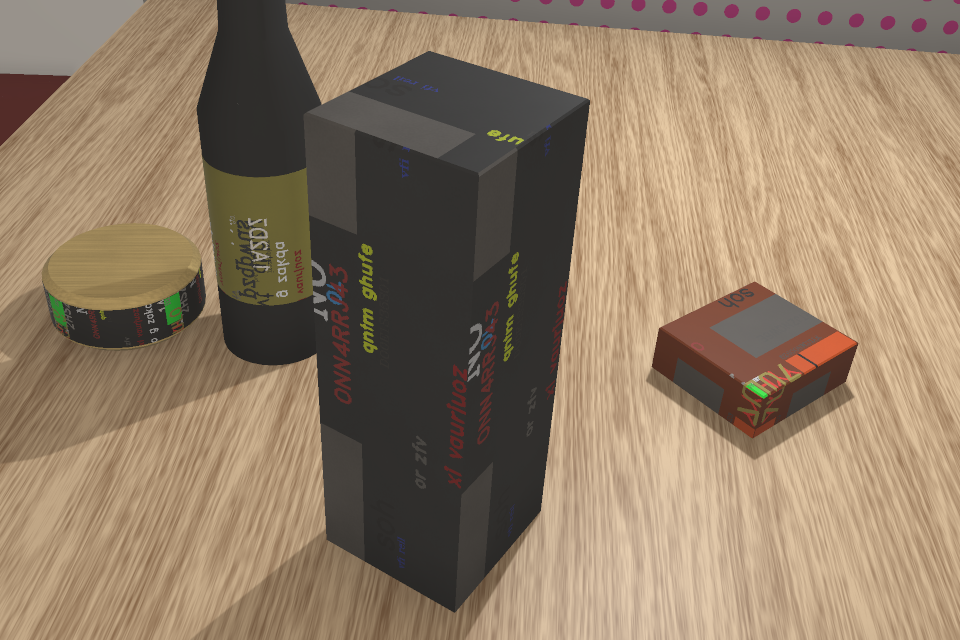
Question: From this vantage point, how far off is the box at (753, 357) in cm? Just the number.
Answer: 54.3

Question: Depth of the surface at (303, 160) from the viewer in cm? Just the number.
Answer: 50.2

Question: What's the distance to the can at (124, 286) from the camera position in cm? Just the number.
Answer: 55.5

Question: Please tell me the depth of the surface at (170, 251) as seen from the camera. Measure in cm. Just the number.
Answer: 58.5

Question: Length of the straight line joining the can at (124, 286) and the box at (753, 357) in cm? Just the number.
Answer: 33.6

Question: How far is the surface at (275, 187) away from the surface at (744, 567) in cm? Just the number.
Answer: 28.1

